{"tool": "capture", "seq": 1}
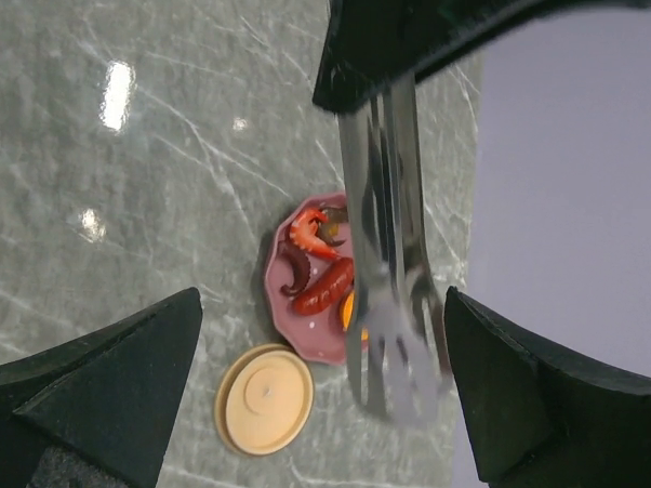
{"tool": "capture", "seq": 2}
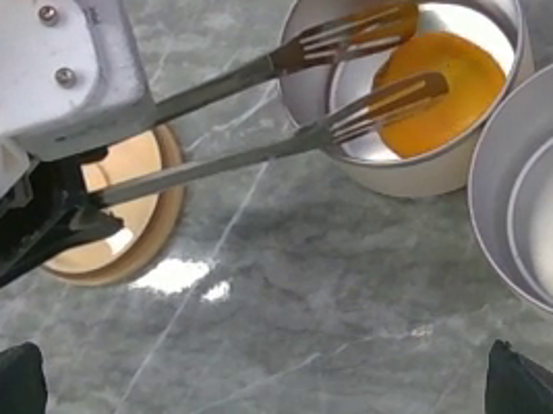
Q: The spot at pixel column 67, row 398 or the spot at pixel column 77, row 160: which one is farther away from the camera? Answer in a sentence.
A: The more distant is the spot at pixel column 67, row 398.
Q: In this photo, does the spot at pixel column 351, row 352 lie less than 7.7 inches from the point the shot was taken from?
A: Nope
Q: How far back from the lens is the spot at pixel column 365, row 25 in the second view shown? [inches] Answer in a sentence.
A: It's roughly 16.3 inches from the lens.
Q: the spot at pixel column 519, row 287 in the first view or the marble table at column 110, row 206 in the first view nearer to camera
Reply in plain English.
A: The marble table at column 110, row 206 in the first view, I think.
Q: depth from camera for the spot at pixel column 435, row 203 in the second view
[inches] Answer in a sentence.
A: It's 16.3 inches away.
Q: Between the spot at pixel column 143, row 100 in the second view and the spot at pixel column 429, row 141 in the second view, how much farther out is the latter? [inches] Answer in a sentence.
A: It's 6.0 inches deeper.
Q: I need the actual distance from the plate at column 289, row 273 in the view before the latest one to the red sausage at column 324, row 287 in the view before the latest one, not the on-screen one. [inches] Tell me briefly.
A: Around 1.6 inches.
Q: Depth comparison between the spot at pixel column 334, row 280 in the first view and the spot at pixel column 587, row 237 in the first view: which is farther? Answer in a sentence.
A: The spot at pixel column 587, row 237 in the first view is more distant.
